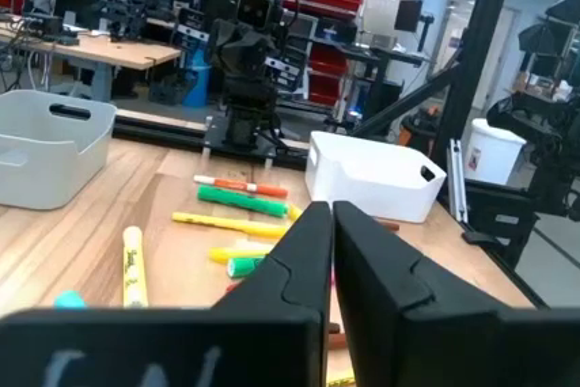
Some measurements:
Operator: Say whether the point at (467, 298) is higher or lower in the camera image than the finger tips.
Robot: lower
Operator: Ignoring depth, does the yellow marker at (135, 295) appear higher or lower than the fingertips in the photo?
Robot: lower
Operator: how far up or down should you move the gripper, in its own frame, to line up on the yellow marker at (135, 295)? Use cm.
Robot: 17.9 centimetres down
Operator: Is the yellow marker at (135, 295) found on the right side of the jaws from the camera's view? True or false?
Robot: false
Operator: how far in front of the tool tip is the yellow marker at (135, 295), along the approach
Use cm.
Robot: ~19.7 centimetres
